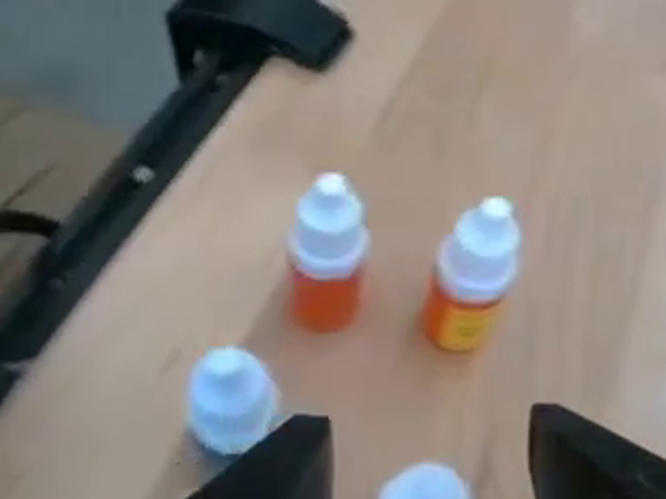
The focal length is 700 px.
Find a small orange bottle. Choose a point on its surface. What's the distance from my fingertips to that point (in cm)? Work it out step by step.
Where the fingertips would meet: at (434, 428), depth ≈ 10.9 cm
Small orange bottle: at (327, 244), depth ≈ 15.8 cm
Ahead = object depth - fingertip depth = 15.8 - 10.9 = 4.9 cm
Right of the fingertips ≈ -1.9 cm
Down from the fingertips ≈ -3.3 cm
Distance = √(ahead² + right² + down²) = √(4.9² + (-1.9)² + (-3.3)²) = 6.2 cm
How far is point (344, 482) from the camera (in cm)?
16.6
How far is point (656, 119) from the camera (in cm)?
23.9
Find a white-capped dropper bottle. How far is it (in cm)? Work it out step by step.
Position in the image: (230, 390)
Opposite edges: (187, 401), (278, 401)
Apparent span = 278 - 187 = 91 px
Physical span ≈ 1.8 cm
Distance = focal length · physical span / apparent span = 700 · 1.8 / 91 = 13.8 cm
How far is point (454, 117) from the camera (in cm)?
23.2
